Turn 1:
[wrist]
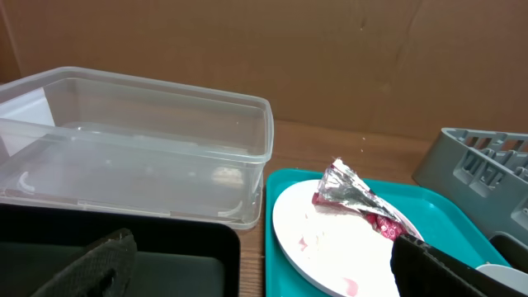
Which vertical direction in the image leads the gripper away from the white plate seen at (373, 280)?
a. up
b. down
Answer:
a.
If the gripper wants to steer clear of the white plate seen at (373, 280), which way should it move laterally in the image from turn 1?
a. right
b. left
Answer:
b.
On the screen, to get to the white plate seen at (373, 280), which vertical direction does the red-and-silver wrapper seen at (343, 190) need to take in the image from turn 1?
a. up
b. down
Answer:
b.
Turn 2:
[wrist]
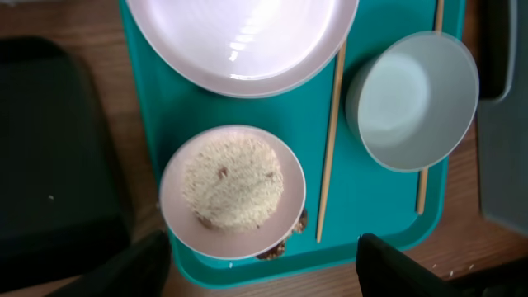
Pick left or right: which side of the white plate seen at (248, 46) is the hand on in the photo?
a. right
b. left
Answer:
a.
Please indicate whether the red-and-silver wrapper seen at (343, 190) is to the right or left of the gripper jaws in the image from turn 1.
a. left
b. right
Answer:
b.
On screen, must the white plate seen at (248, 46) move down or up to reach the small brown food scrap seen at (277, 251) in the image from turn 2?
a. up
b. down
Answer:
b.
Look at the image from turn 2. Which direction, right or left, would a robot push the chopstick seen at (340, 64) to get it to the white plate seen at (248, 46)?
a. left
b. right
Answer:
a.
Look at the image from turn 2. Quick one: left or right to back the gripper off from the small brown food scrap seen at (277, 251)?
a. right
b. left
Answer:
b.
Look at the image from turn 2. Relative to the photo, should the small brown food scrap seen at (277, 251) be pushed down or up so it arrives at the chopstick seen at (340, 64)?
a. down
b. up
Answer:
b.
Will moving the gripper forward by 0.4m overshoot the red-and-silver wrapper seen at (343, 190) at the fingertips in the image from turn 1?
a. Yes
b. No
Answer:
a.
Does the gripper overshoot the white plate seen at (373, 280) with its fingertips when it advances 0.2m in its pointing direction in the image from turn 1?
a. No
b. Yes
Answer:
b.
